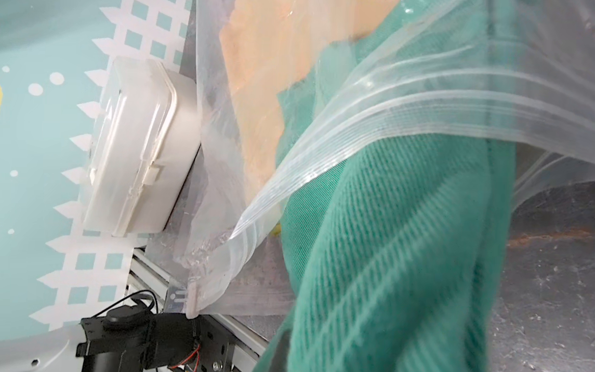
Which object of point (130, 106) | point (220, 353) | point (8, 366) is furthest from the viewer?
point (130, 106)

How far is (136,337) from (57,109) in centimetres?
44.1

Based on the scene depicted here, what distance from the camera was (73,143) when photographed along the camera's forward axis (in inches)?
26.52

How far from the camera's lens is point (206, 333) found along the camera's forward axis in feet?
1.615

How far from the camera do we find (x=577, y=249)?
20.8 cm

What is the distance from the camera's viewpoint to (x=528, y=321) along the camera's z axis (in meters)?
0.224

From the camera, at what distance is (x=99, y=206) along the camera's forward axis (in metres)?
0.579

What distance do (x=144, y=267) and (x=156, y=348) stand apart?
0.940ft

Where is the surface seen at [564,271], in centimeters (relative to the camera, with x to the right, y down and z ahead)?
(16.7, 4.9, 21.2)

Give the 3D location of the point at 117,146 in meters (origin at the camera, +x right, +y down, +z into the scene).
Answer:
(-0.268, -0.057, 0.537)

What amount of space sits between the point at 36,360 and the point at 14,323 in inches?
13.48

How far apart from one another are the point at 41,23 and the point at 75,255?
0.396 metres

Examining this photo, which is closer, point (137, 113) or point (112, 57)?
point (137, 113)

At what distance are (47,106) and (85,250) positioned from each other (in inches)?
10.22

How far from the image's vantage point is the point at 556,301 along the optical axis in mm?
214

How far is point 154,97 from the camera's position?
20.68 inches

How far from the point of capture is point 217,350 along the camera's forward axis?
0.466 meters

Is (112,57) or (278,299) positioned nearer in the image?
(278,299)

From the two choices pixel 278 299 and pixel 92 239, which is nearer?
pixel 278 299

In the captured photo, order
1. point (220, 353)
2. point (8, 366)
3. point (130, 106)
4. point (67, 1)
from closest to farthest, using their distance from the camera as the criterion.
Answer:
1. point (8, 366)
2. point (220, 353)
3. point (130, 106)
4. point (67, 1)

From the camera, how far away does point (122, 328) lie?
1.435 ft

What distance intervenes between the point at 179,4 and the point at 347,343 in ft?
2.799

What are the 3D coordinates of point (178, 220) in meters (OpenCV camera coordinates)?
(-0.205, 0.053, 0.629)
